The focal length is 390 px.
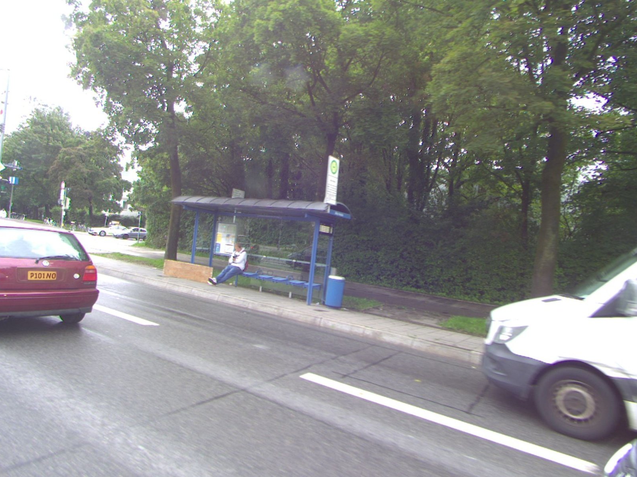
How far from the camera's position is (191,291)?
10369mm

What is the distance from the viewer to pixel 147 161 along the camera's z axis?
22.5 m

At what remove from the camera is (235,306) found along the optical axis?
9.42 meters

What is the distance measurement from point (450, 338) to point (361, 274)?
9822mm

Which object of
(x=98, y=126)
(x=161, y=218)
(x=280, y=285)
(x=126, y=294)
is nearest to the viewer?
(x=126, y=294)

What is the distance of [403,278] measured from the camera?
16882mm

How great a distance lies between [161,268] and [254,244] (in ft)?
21.2

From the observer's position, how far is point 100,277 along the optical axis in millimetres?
5395

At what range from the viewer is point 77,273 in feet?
16.8

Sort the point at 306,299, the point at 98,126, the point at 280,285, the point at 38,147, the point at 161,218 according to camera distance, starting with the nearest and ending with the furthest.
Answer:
1. the point at 306,299
2. the point at 280,285
3. the point at 98,126
4. the point at 161,218
5. the point at 38,147

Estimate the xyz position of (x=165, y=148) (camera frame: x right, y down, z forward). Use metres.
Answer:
(-7.07, -4.00, 18.20)

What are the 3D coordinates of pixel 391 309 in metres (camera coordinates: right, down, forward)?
(2.18, 2.03, 11.62)

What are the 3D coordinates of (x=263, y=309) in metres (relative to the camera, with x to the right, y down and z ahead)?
(-1.27, 1.59, 9.07)

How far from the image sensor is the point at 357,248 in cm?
1794

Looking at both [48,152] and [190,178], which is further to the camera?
[48,152]

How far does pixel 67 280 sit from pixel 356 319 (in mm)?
5688

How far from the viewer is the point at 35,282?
4669mm

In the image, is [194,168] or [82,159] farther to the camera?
[82,159]

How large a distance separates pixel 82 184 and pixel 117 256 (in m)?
40.5

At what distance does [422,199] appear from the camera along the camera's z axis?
18.7 metres

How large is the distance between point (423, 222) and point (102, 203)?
1968 inches

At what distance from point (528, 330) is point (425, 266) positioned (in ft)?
40.9

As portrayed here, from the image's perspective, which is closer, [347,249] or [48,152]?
[347,249]
